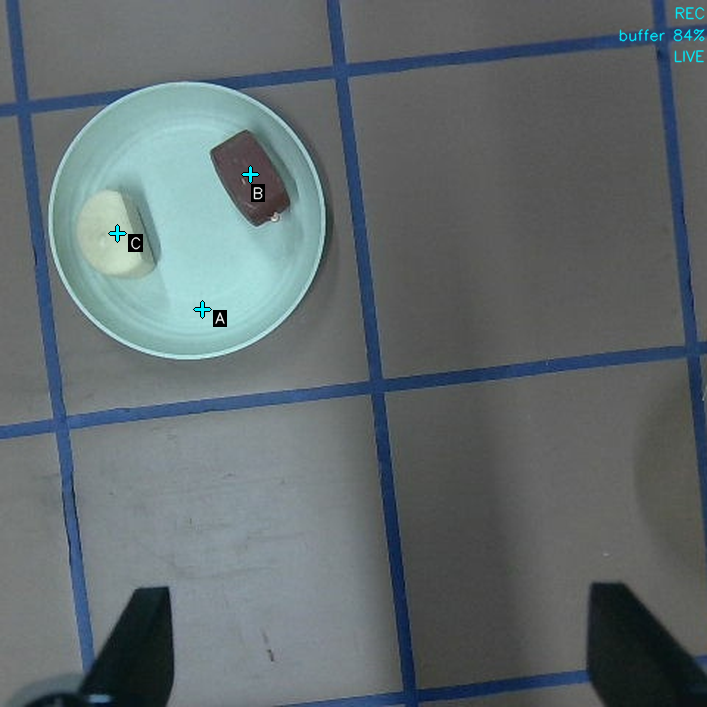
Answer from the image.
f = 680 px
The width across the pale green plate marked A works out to 19.9 centimeters.
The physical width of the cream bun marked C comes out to 4.6 centimeters.
